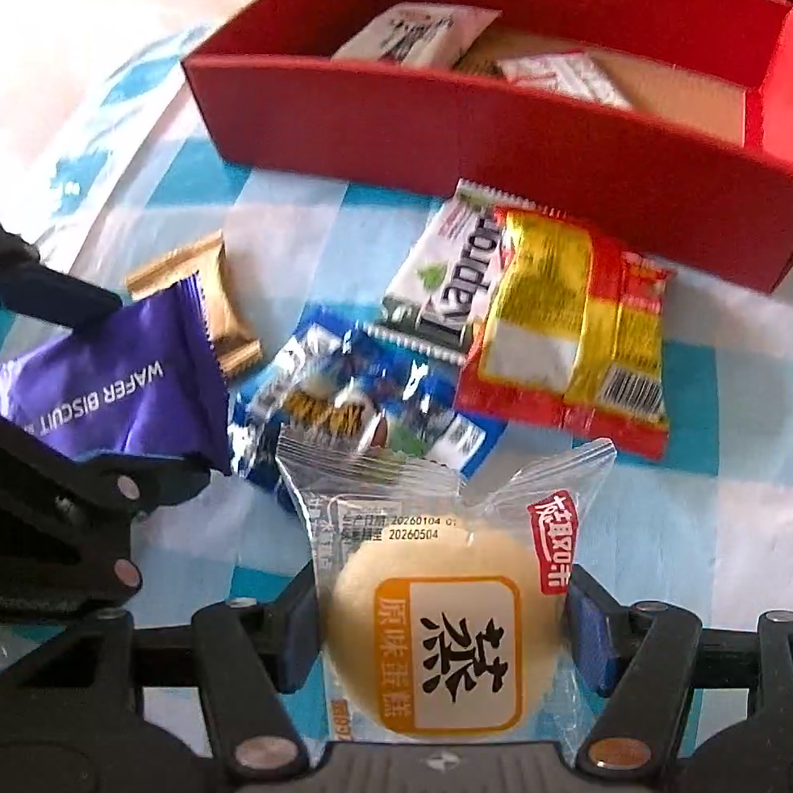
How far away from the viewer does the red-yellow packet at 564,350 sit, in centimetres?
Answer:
Depth: 19.3 cm.
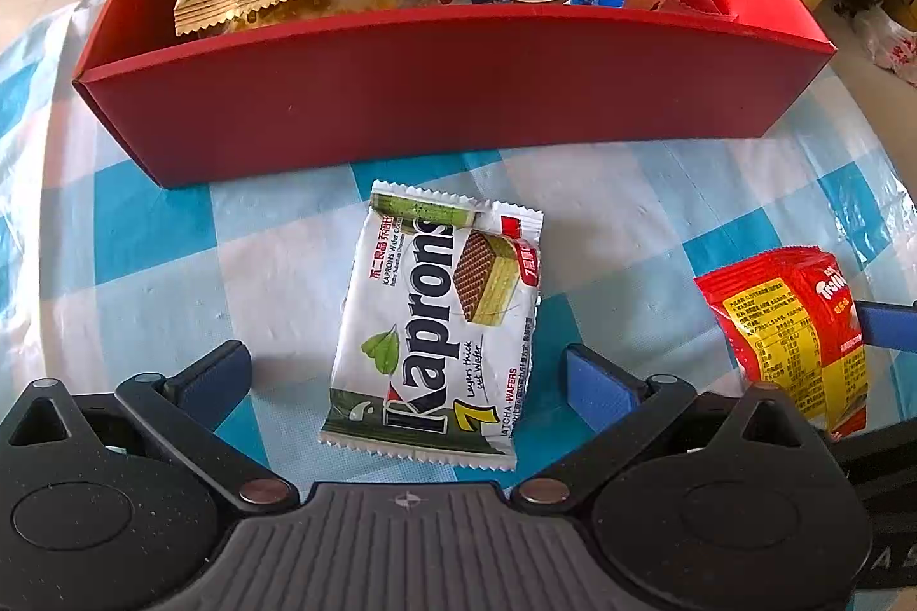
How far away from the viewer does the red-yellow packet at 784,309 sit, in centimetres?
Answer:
Depth: 13.2 cm.
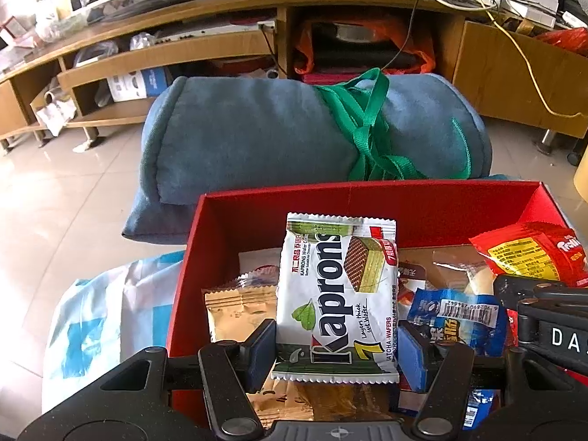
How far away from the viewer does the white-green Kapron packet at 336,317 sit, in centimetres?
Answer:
Depth: 14.5 cm.
